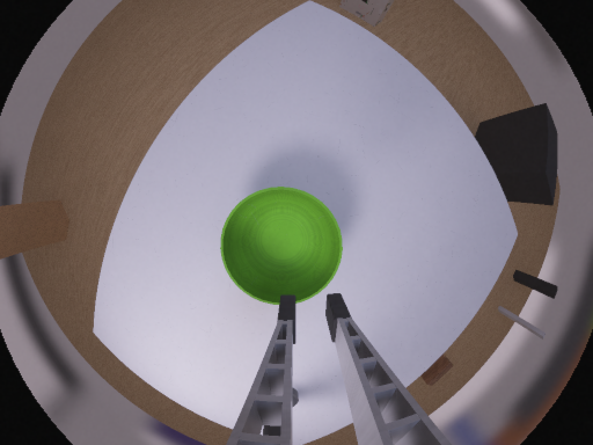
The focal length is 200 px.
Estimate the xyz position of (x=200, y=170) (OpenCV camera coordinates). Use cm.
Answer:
(-13.2, -7.1, 24.2)

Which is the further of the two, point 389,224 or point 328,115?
point 389,224

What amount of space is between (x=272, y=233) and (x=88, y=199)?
7.015 feet

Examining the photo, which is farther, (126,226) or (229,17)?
(229,17)

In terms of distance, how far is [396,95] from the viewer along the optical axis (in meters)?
0.237

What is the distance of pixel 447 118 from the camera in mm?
244

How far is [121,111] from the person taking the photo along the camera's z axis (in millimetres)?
1021

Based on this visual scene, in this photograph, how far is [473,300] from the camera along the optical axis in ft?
0.975

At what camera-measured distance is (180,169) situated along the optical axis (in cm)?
24.0

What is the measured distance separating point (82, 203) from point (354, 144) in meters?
2.357

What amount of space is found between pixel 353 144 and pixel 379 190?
7.3 cm

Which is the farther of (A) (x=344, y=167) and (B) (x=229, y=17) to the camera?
(B) (x=229, y=17)

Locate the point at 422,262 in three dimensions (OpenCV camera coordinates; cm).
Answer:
(20.8, 6.6, 27.4)

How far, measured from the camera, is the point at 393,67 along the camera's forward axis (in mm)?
230

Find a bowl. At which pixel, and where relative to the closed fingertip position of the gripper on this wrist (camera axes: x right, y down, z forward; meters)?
(280,245), offset (-0.030, -0.025, 0.134)

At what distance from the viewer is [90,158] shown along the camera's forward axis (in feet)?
3.439

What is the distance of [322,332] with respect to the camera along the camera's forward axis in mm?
281

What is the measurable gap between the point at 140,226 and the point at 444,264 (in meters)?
0.523
